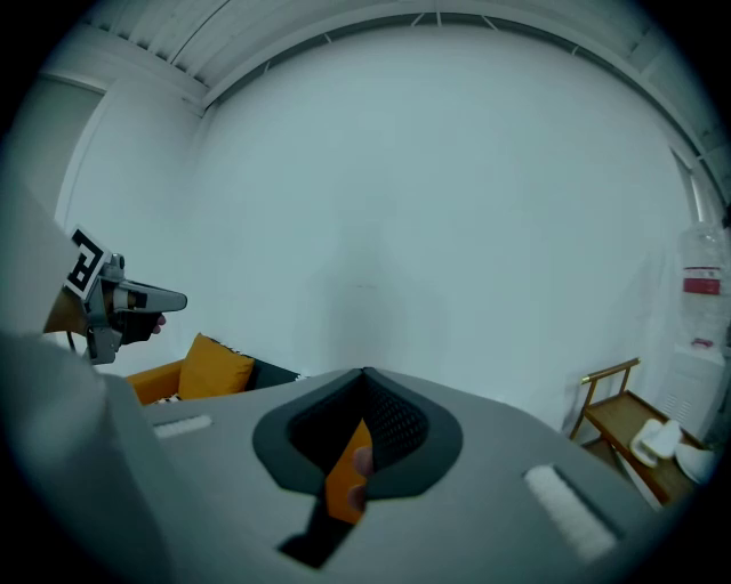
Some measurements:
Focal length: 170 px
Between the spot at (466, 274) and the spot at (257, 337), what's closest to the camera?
the spot at (466, 274)
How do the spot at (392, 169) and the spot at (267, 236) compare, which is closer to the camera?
the spot at (392, 169)
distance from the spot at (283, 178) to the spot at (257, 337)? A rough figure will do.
~696 mm
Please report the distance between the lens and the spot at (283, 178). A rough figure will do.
~614 mm
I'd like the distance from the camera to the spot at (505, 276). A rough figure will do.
~416 mm
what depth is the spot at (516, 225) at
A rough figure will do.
~396 mm
